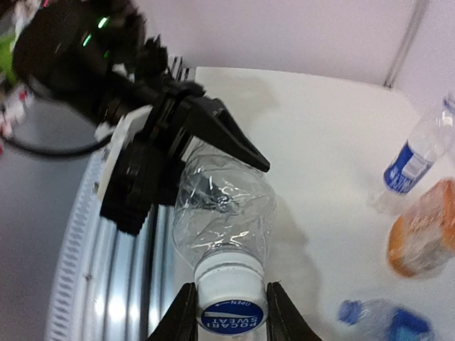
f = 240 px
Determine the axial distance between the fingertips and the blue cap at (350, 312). 8.1 cm forward.
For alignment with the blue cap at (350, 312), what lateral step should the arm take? Best guess: 15.1 cm to the right.
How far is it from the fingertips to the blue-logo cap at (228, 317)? That's about 1.2 cm.
